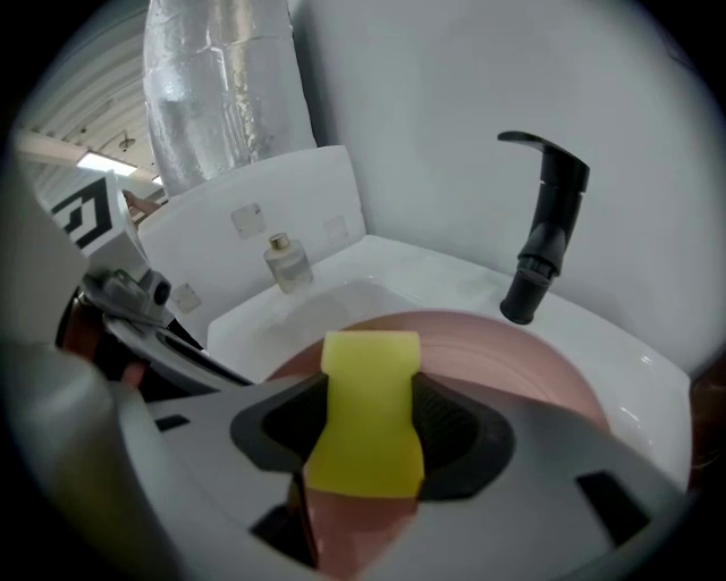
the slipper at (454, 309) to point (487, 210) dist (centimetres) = Slipper not visible
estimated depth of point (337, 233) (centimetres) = 39.2
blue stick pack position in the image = Not in frame
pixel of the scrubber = (365, 415)
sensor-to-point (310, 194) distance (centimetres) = 32.4
